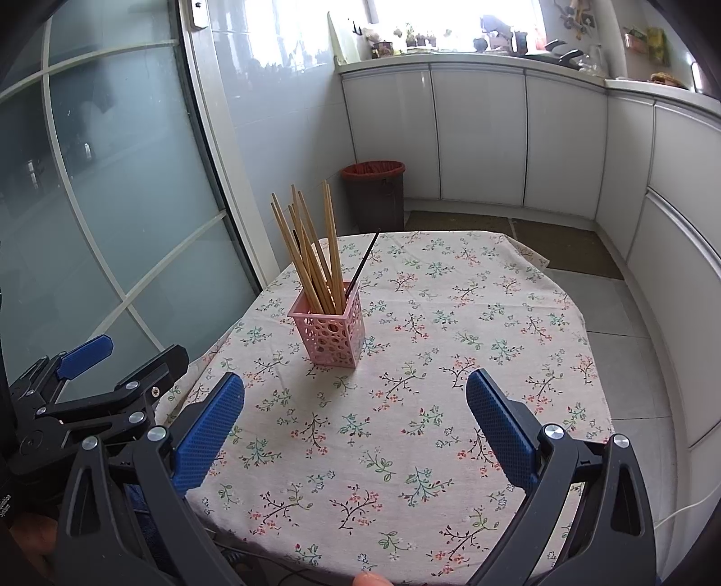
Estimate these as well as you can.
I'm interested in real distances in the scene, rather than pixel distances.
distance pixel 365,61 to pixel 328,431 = 1297mm
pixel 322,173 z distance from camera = 982mm
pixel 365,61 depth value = 864mm
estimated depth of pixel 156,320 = 345mm
